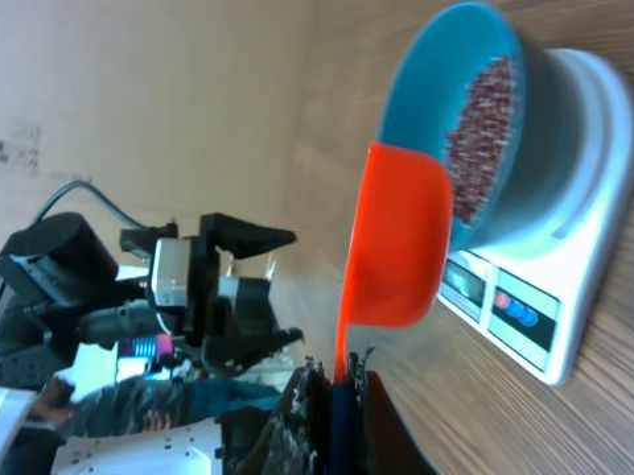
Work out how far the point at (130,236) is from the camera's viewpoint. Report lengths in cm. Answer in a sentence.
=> It's roughly 34.6 centimetres from the lens.
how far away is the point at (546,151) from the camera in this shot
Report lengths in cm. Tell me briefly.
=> Depth: 22.6 centimetres.
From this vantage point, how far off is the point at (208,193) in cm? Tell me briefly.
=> 104.1 centimetres from the camera.
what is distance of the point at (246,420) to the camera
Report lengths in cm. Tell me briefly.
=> Roughly 56.6 centimetres from the viewpoint.
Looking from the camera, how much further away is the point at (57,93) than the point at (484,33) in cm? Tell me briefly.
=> Just about 58.1 centimetres.
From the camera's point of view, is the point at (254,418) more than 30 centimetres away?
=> Yes
